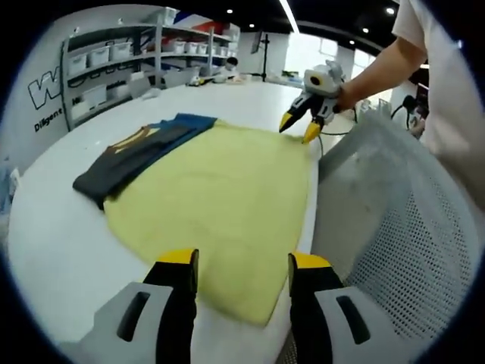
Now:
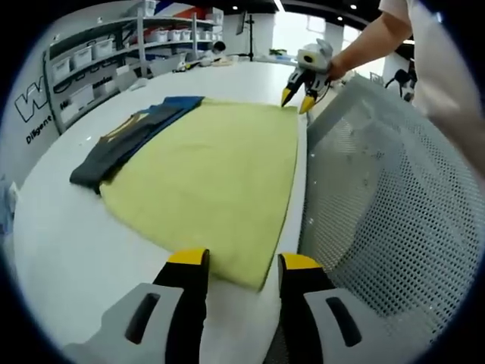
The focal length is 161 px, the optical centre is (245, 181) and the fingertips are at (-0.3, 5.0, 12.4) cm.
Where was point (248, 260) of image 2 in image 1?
[254, 299]
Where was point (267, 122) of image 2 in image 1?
[278, 153]
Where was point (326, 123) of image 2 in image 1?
[336, 160]
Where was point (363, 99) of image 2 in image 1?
[375, 136]
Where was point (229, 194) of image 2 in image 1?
[237, 230]
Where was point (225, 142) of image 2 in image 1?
[236, 172]
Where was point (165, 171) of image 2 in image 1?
[173, 197]
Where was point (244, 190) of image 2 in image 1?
[253, 227]
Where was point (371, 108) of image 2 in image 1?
[382, 145]
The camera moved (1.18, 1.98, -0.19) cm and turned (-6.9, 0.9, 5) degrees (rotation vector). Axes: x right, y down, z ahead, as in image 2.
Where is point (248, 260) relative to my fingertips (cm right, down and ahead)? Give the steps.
In image 1: (254, 299)
Lens distortion: too large to triangulate
Estimated depth ~ 12.7 cm
Right of the camera ~ 0.2 cm
Down from the camera ~ 6.8 cm
From the fingertips = (right, down, depth) - fingertips = (0.2, 6.8, 12.7) - (-0.3, 5.0, 12.4) = (0.5, 1.8, 0.3) cm
Between the fingers? maybe
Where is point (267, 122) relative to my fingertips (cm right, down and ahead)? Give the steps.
In image 1: (278, 153)
Lens distortion: small
Corrected for the turn = (278, 153) rotated by (6.9, -0.9, -5) degrees = (273, 130)
Shift in y = 130 - 122 = 8 px, too small to triangulate
Estimated depth ~ 30.0 cm
Right of the camera ~ 4.2 cm
Down from the camera ~ -11.5 cm
From the fingertips = (right, down, depth) - fingertips = (4.2, -11.5, 30.0) - (-0.3, 5.0, 12.4) = (4.5, -16.5, 17.6) cm
Between the fingers? no
